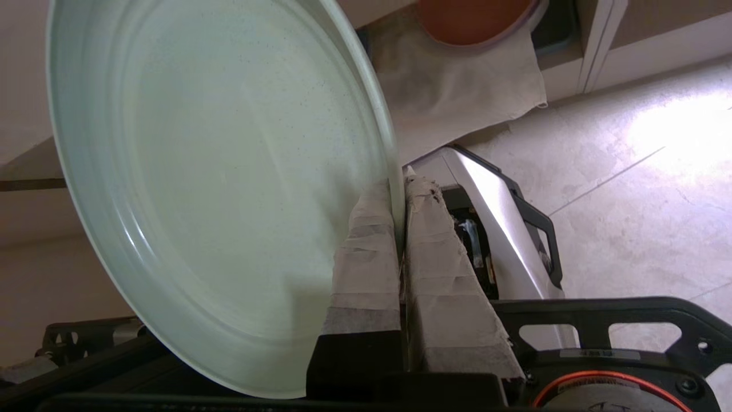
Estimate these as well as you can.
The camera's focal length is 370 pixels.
1. How much distance separates the camera from the spot at (559,243)? No need to be exact. Answer in a sentence.
The camera is 991 mm from the spot at (559,243).
2. If you measured straight from the pink plate located at (469,18) to the off-white cloth located at (464,86) with a ruler, what would you get? No need to be exact. Tell me briefly.
Approximately 101 mm.
3. So which is further, the spot at (193,214) or the off-white cloth located at (464,86)? Answer in a sentence.
The off-white cloth located at (464,86) is further away.
4. Identify the one closer to the camera: the pink plate located at (469,18) or the spot at (706,298). Answer in a sentence.
The pink plate located at (469,18) is nearer.
5. How much distance separates the camera from the spot at (510,198)? No need to be exact. Tell me briefly.
829 mm.
